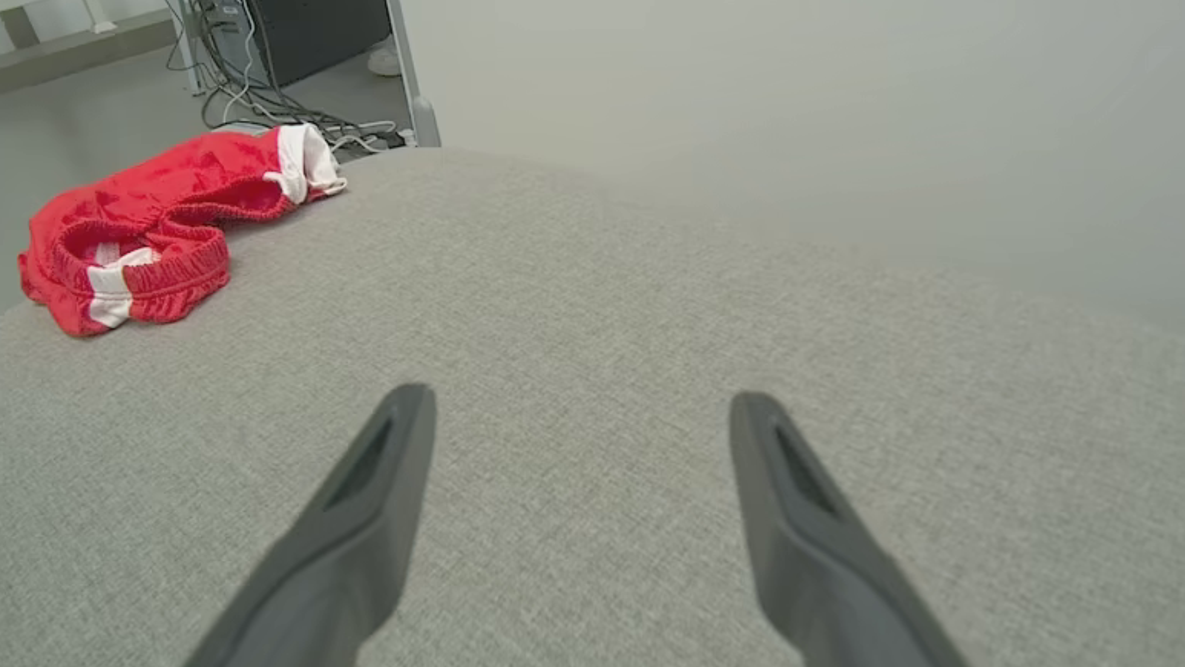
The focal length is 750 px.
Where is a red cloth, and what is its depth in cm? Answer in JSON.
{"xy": [126, 259], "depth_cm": 39.7}
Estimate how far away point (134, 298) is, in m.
0.374
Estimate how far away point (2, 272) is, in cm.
141.3
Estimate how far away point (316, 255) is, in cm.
42.3
